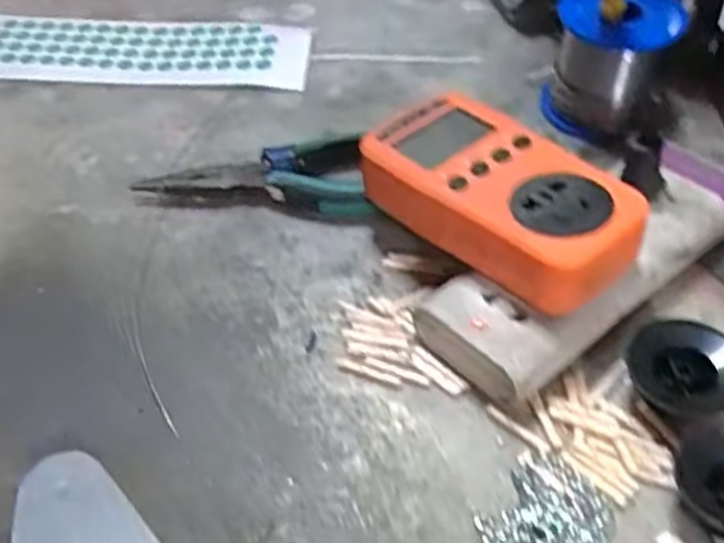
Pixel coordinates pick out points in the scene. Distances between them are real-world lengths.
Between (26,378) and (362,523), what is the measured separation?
16.8 centimetres

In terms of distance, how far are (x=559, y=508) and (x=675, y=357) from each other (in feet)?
0.280

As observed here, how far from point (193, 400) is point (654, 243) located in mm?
220

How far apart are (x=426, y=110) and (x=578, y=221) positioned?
9.9 centimetres

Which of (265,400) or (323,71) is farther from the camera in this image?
(323,71)

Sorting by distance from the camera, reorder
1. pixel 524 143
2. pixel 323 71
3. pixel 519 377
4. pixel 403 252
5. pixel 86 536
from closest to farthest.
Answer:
pixel 86 536 < pixel 519 377 < pixel 524 143 < pixel 403 252 < pixel 323 71

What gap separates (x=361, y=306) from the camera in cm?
37.1

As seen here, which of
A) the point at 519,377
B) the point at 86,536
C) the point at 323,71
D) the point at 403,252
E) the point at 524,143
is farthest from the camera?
the point at 323,71

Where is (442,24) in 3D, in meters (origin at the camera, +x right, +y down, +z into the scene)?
(0.054, -0.167, 0.531)

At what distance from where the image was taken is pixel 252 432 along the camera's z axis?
13.01 inches

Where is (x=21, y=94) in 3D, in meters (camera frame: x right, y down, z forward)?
(-0.213, -0.110, 0.486)

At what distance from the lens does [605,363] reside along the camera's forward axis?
1.143ft

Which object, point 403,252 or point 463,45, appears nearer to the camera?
point 403,252

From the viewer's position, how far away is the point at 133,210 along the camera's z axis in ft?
1.370

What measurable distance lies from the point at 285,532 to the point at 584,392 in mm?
141

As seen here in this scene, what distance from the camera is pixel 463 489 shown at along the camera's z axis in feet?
1.020

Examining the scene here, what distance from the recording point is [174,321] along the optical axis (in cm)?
37.0

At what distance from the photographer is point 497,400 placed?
32.7cm

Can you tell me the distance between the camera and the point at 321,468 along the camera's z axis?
0.317m

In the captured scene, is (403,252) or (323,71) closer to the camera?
(403,252)

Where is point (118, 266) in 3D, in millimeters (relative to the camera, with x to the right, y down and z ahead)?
(-124, -3, 392)

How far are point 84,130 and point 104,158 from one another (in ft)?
0.107

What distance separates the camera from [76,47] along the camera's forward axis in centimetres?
51.2
